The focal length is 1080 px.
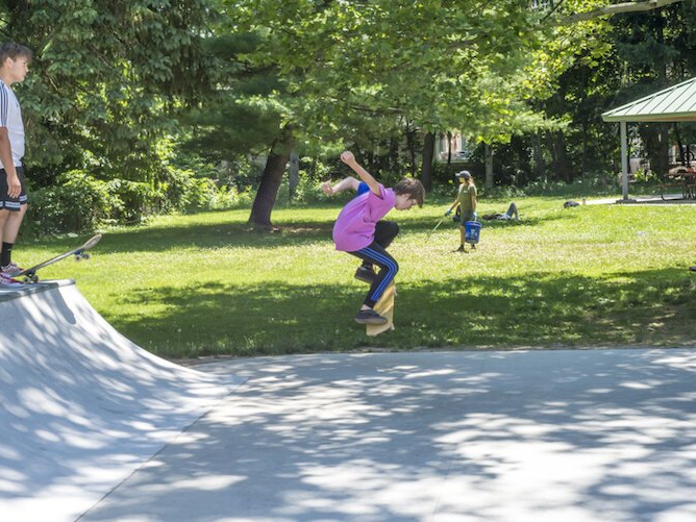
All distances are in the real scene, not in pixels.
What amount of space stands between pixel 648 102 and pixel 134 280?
2444 centimetres

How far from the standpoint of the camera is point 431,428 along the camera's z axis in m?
6.83

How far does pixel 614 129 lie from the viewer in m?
58.0

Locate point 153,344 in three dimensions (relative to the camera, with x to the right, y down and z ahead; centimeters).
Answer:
(-214, 92, 1189)

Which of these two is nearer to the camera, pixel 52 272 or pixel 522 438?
pixel 522 438

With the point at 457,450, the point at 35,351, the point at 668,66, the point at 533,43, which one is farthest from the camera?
the point at 668,66

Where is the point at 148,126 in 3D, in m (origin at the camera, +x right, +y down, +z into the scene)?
(-3.50, -2.36, 18.94)

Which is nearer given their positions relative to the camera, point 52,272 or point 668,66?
point 52,272

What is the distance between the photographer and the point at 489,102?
61.4 feet

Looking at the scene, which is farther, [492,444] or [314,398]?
[314,398]

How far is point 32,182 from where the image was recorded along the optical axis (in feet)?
117

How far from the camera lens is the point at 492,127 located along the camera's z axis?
2561cm

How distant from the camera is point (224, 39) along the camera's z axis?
92.0ft

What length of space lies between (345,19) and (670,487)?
410 inches

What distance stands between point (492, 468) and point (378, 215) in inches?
199

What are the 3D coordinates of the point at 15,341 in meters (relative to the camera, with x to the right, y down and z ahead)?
(-2.23, 0.54, 7.23)

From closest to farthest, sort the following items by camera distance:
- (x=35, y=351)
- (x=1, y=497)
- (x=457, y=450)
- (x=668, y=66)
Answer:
(x=1, y=497) → (x=457, y=450) → (x=35, y=351) → (x=668, y=66)

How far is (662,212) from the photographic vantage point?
1261 inches

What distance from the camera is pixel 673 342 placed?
36.2 feet

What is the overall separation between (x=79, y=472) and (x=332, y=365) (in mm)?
3953

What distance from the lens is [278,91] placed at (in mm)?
29422

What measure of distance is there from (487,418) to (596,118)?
162ft

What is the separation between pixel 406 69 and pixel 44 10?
5.52 metres
